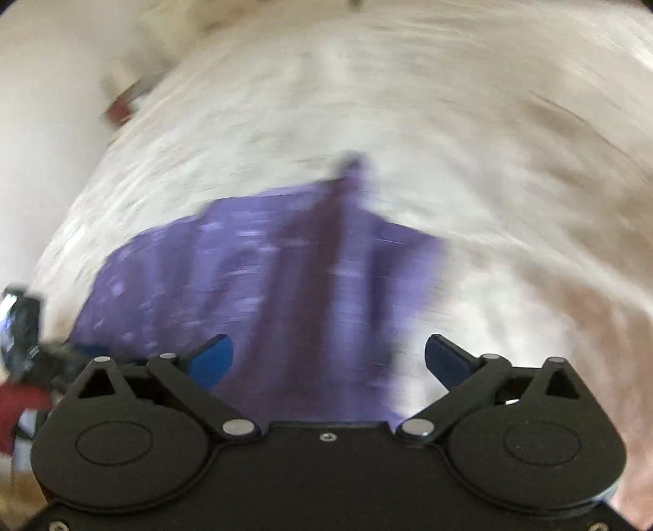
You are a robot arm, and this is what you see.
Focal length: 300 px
- Depth-wise, how much farther is the surface at (413,403) than the surface at (326,494), in m? A rough figure will do. Reply in plain English.
- The gap is 0.14 m.
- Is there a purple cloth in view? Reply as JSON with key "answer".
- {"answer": "yes"}
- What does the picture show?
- A blurry view past a black gripper of a crumpled purple cloth lying on a large pale, cream-coloured fabric surface.
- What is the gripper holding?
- Nothing that can be seen
